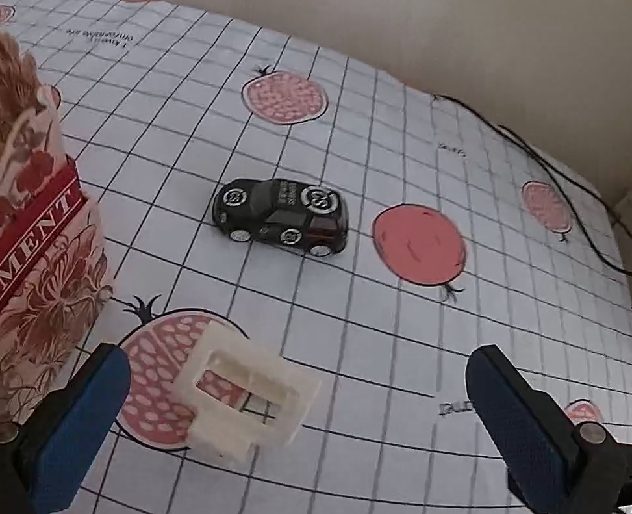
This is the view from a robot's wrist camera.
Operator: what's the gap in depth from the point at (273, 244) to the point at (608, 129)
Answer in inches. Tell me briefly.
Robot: Approximately 6.8 in.
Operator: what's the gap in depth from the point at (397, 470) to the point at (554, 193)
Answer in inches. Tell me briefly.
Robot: Approximately 6.7 in.
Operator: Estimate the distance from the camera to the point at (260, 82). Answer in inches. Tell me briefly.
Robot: It's roughly 11.9 in from the lens.
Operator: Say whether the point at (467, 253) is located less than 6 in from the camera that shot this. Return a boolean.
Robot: False
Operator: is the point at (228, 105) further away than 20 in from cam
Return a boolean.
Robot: False
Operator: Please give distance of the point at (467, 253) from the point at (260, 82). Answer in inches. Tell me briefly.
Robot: Straight line: 8.3 in.
